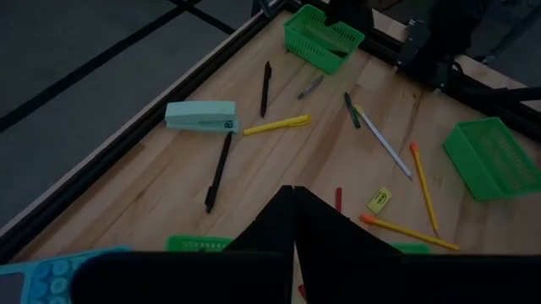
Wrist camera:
1. how far is the blue calculator off the gripper centerline, left or right?
Roughly 28.0 cm to the left for the blue calculator.
2. The yellow eraser: left or right of the hand?
right
3. Would you say the end effector should go up or down, in its camera view, to point directly at the blue calculator?
Move the hand down.
4. Horizontal alignment with the teal stapler requires moving which way, left or right?
Left, no doubt.
5. How far is the blue calculator beyond where the jaws currently end, along the gripper axis?
Around 14.3 cm forward.
6. How far is the teal stapler beyond where the jaws currently end, along the gripper axis?
Roughly 33.7 cm ahead of the tips.
